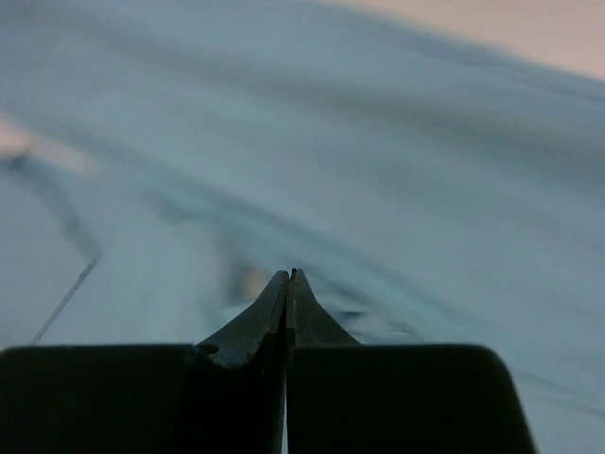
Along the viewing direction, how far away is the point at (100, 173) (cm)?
38.0 centimetres
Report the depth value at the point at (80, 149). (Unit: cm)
38.9 centimetres
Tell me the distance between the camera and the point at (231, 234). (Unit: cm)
32.3 centimetres
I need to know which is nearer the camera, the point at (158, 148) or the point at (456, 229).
The point at (456, 229)
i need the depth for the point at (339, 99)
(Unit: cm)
30.6 centimetres
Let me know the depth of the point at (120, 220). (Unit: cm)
37.0 centimetres
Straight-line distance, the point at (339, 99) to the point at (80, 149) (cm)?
27.7 centimetres
